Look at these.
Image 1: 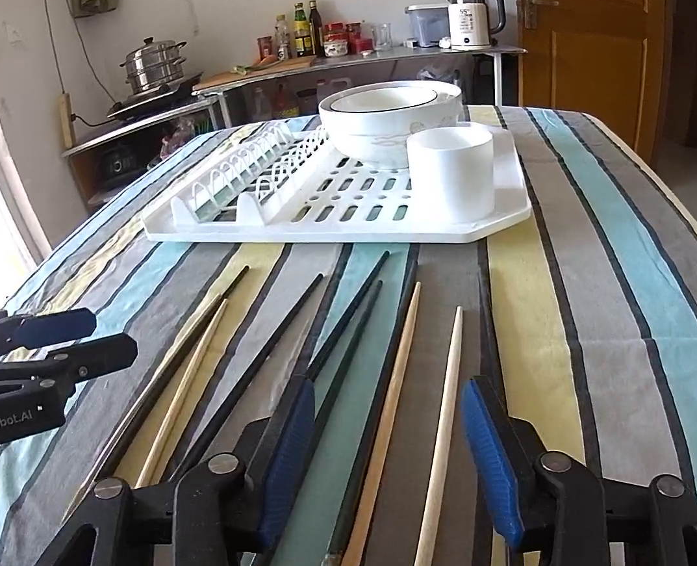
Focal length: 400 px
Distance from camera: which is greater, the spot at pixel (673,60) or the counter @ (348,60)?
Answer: The spot at pixel (673,60).
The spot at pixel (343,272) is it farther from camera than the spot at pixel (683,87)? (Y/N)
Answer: N.
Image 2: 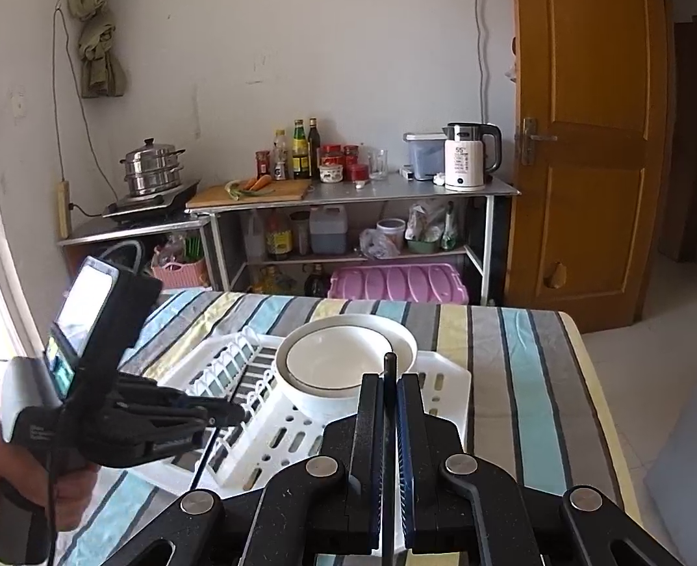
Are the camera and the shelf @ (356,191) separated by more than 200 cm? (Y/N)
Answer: N.
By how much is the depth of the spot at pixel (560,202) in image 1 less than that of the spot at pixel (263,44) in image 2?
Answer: 119.9 cm.
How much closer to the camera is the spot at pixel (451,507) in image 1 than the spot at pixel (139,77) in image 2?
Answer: 141.2 cm.
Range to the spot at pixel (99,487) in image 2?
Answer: Approximately 34.2 cm.
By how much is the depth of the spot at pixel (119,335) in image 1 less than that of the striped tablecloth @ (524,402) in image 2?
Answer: 24.3 cm.
